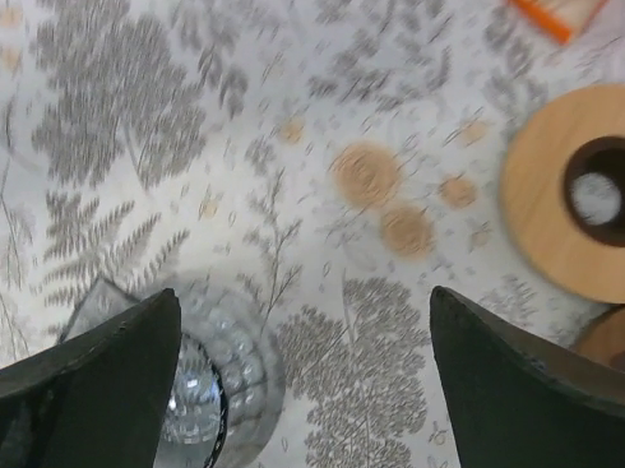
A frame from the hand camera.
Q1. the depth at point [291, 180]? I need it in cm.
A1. About 29.6 cm from the camera.

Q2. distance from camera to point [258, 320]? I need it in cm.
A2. About 28.5 cm.

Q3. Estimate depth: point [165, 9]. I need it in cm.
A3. I'd say 31.2 cm.

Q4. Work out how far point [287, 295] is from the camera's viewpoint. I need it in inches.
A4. The camera is 11.3 in from point [287, 295].

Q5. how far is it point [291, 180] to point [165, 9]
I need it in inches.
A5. roughly 5.4 in

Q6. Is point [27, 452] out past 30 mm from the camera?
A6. Yep

